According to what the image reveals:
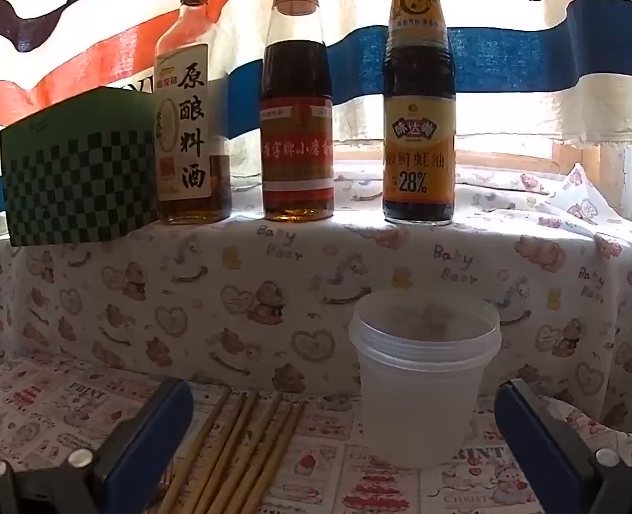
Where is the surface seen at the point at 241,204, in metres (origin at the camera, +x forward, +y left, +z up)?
(0.359, 0.077, 0.054)

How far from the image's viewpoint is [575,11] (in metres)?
0.16

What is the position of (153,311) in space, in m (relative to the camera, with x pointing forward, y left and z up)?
(0.304, 0.151, -0.048)

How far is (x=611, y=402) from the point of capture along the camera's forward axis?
25.4 cm

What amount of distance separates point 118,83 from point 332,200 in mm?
322

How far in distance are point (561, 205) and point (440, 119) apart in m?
0.18

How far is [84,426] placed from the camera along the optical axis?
23.6 centimetres

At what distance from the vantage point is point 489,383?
0.27 m

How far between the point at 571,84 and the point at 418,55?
13.9cm

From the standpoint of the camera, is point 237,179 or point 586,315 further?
point 237,179

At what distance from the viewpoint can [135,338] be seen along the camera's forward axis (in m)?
0.32

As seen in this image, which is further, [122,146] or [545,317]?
[122,146]

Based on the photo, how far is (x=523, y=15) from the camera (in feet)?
0.78

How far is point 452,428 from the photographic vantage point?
19.6 cm

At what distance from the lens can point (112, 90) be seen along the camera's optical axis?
0.25 metres

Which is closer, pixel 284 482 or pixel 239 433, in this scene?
pixel 284 482

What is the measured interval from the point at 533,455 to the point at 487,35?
33.1 cm

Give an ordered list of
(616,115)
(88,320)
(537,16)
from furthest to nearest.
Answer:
(88,320), (537,16), (616,115)

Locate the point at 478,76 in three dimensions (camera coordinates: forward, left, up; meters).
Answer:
(0.274, -0.145, 0.169)

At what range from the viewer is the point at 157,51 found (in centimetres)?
27.3

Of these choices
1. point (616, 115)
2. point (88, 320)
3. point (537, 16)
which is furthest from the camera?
point (88, 320)

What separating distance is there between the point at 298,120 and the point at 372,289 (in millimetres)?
145

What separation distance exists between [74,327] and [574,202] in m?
0.56
